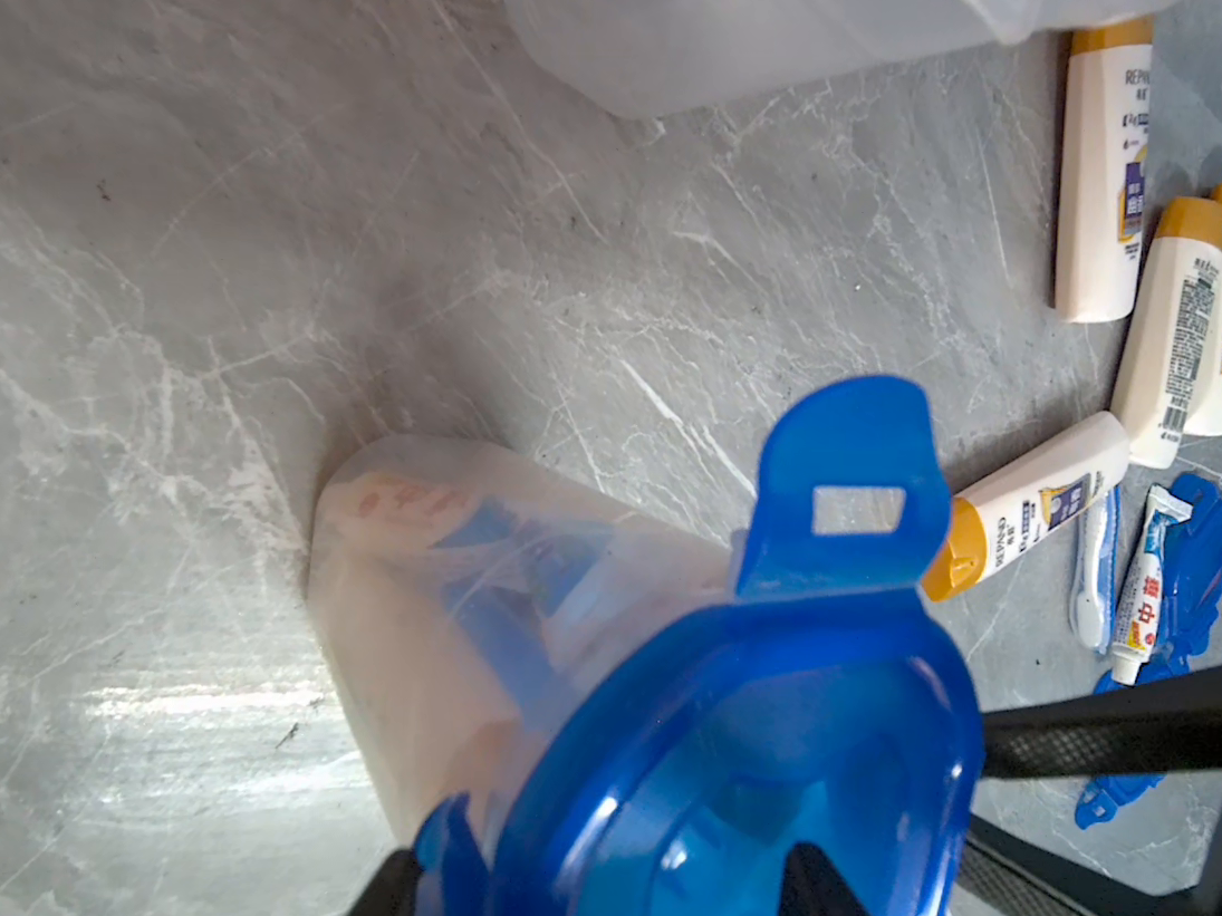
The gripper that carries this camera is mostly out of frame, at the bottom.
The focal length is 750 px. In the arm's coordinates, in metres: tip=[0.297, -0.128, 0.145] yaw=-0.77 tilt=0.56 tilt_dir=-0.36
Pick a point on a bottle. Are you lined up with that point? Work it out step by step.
Bottle: at (1112, 54)
Where the gripper would land: (609, 887)
Gap right in the picture ≈ 0.289 m
Gap up in the picture ≈ 0.143 m
Picture right, in the arm's axes = (cos(yaw), sin(yaw)) = (cos(-0.77), sin(-0.77)) = (0.718, -0.696)
Picture up, in the arm's axes = (-sin(yaw), cos(yaw)) = (0.696, 0.718)
Move = gap right × picture right + gap up × picture up = 0.289 × (0.718, -0.696) + 0.143 × (0.696, 0.718) = (0.307, -0.098) m
Goal = tip + move = (0.297, -0.128) + (0.307, -0.098) = (0.604, -0.226) m
Distance to move = √(0.307² + (-0.098)²) = 0.322 m
Lined up (within 0.02 m)? 0.322 ≥ 0.02, so no
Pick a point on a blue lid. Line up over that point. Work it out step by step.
Blue lid: at (783, 723)
Where the gripper would land: (609, 887)
Gap right in the picture ≈ 0.018 m
Gap up in the picture ≈ 0.022 m
Picture right, in the arm's axes = (cos(yaw), sin(yaw)) = (cos(-0.77), sin(-0.77)) = (0.718, -0.696)
Picture up, in the arm's axes = (-sin(yaw), cos(yaw)) = (0.696, 0.718)
Move = gap right × picture right + gap up × picture up = 0.018 × (0.718, -0.696) + 0.022 × (0.696, 0.718) = (0.028, 0.003) m
Goal = tip + move = (0.297, -0.128) + (0.028, 0.003) = (0.325, -0.125) m
Distance to move = √(0.028² + 0.003²) = 0.028 m
Lined up before the move (within 0.02 m)? 0.028 ≥ 0.02, so no
